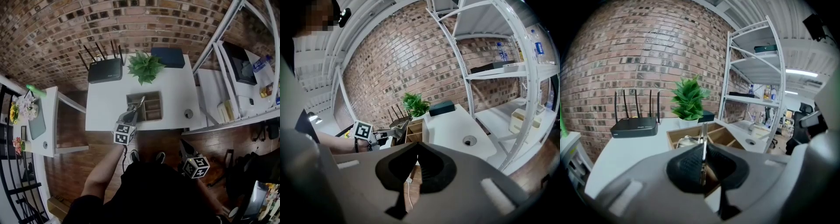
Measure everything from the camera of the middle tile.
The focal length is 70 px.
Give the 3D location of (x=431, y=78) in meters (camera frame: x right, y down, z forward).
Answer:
(0.123, -0.331, 0.644)

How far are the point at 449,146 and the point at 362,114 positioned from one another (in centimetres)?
169.4

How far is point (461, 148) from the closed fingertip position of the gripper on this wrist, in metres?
0.249

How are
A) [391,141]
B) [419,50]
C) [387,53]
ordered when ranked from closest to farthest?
[391,141] → [419,50] → [387,53]

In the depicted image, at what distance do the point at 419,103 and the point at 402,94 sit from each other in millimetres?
409

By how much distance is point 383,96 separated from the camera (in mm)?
880

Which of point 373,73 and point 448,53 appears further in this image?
point 373,73

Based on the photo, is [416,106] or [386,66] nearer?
[416,106]

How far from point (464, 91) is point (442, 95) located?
23.6 cm

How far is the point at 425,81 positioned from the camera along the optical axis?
2.197 ft

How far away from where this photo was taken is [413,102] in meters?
0.458

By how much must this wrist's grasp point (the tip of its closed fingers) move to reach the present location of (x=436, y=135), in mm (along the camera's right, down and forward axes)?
(106, 97, 268)

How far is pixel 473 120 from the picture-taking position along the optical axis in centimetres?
33.7

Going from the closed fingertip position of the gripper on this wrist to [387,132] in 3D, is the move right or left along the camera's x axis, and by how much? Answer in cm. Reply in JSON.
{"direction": "left", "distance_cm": 13.9}

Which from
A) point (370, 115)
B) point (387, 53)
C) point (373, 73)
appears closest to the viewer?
point (387, 53)

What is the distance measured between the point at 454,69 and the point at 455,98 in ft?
0.986

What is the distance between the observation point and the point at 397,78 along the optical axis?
2.410 feet

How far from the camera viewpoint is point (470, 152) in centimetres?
19.6

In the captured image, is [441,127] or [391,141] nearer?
[391,141]

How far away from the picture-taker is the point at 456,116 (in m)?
0.463

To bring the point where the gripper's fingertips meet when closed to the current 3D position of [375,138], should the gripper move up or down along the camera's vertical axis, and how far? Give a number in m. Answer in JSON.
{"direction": "down", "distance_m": 0.057}

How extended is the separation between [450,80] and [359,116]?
1.940 m

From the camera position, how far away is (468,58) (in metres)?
0.464

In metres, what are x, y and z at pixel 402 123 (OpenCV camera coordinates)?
(-0.169, 0.127, 0.639)

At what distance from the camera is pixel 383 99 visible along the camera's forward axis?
0.899 meters

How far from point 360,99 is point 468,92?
1735 millimetres

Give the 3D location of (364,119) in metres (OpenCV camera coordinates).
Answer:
(-1.247, 0.211, 1.241)
